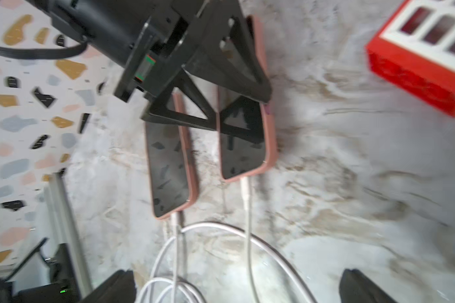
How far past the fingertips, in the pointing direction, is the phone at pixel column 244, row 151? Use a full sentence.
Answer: To be level with the phone at pixel column 244, row 151, the gripper must still advance 4.9 inches.
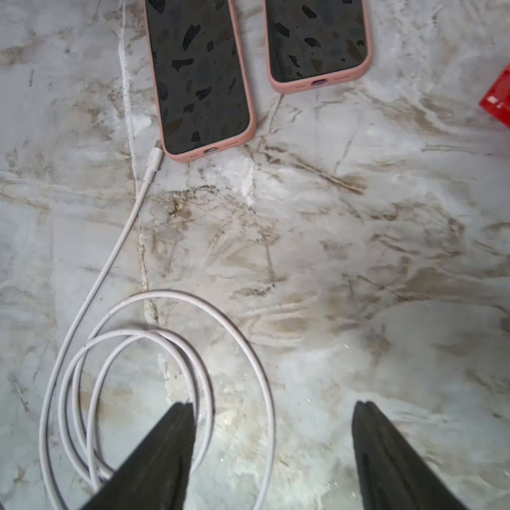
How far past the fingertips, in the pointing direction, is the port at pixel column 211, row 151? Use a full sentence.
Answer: To be level with the port at pixel column 211, row 151, the gripper must still advance 6.3 inches.
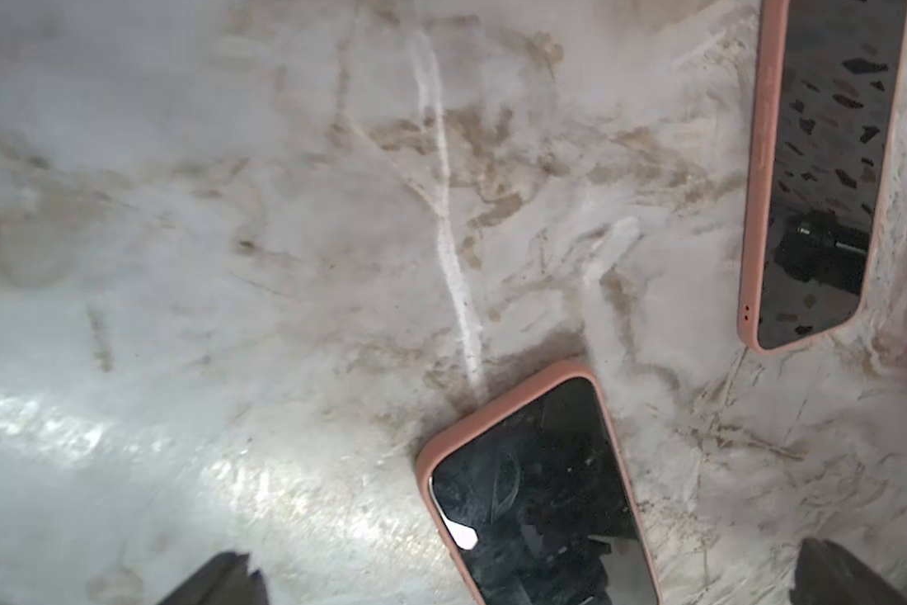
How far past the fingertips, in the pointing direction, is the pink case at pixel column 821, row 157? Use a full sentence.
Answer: To be level with the pink case at pixel column 821, row 157, the gripper must still advance 6.4 inches.
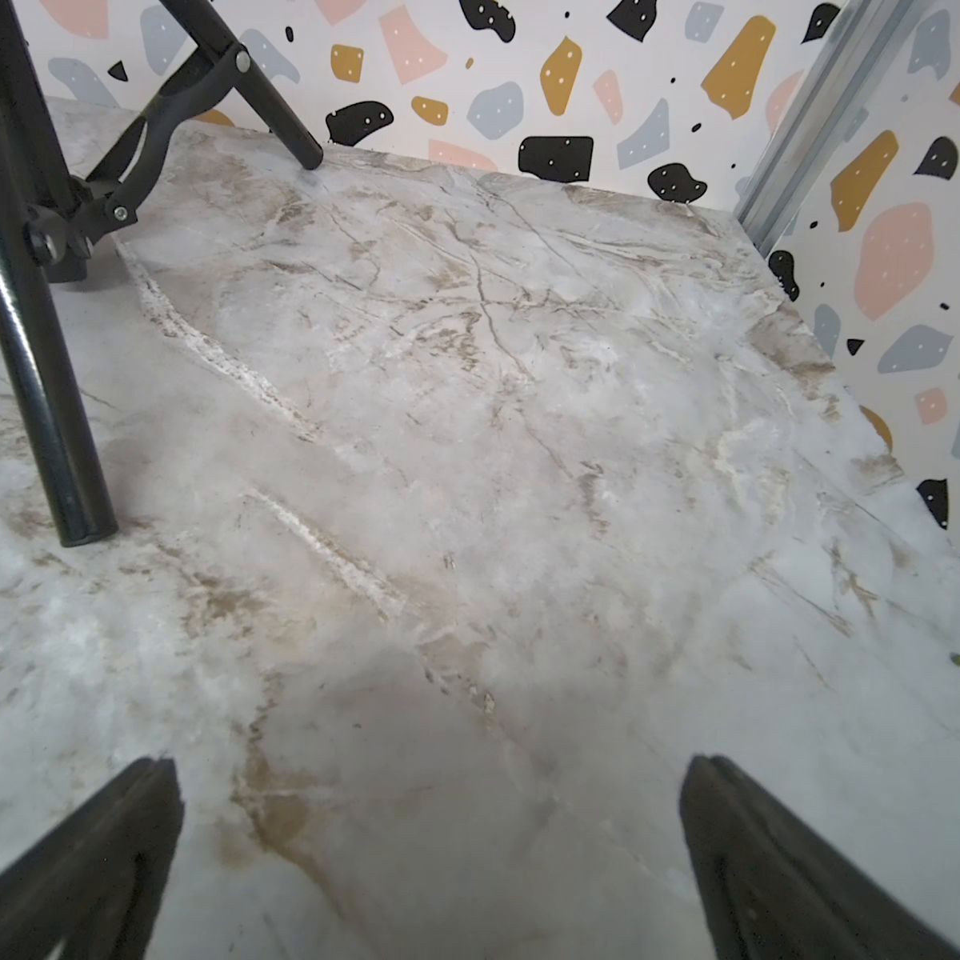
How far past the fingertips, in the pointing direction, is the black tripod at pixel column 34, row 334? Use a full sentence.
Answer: To be level with the black tripod at pixel column 34, row 334, the gripper must still advance 3.7 inches.
